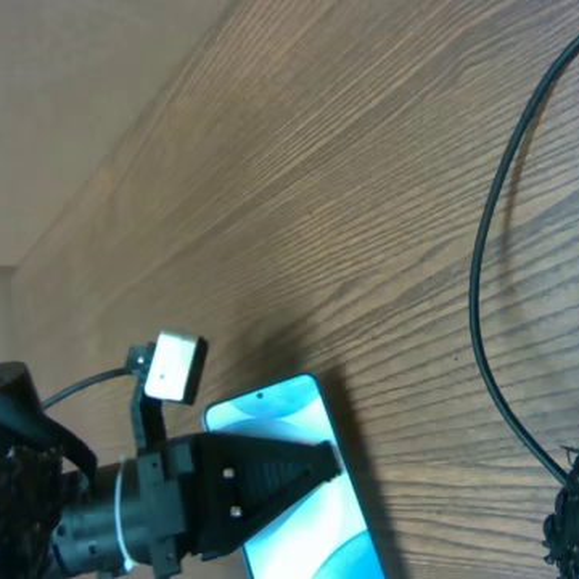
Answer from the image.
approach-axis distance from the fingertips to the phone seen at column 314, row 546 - 14 centimetres
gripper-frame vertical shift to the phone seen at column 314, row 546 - 20 centimetres down
